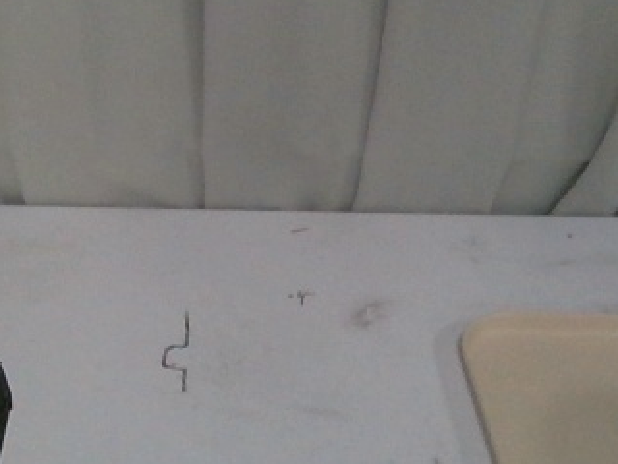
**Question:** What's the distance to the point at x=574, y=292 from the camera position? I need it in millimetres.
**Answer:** 551 mm

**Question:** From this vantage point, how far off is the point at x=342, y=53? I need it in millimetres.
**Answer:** 512 mm

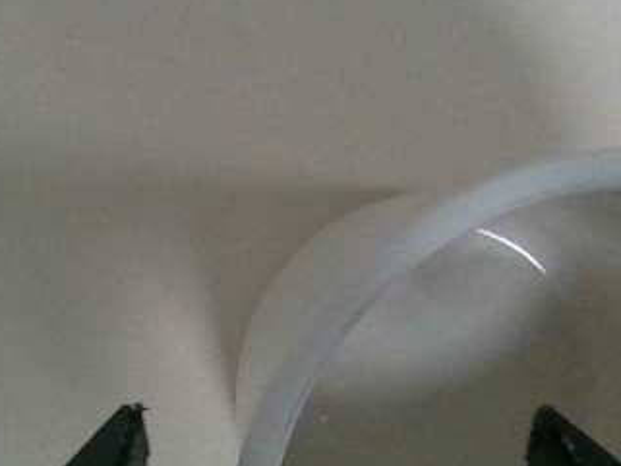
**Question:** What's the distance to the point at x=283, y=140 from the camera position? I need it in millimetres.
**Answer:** 166 mm

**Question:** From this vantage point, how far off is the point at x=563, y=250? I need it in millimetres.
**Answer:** 171 mm

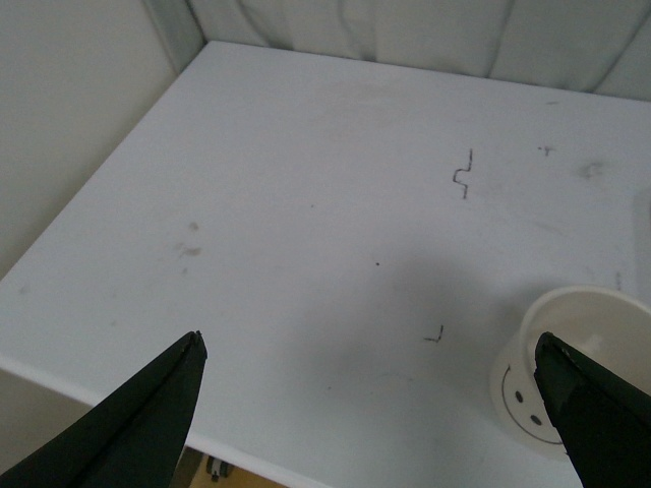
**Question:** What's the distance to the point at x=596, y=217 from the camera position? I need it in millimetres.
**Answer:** 372 mm

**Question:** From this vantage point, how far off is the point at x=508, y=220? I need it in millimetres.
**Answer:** 376 mm

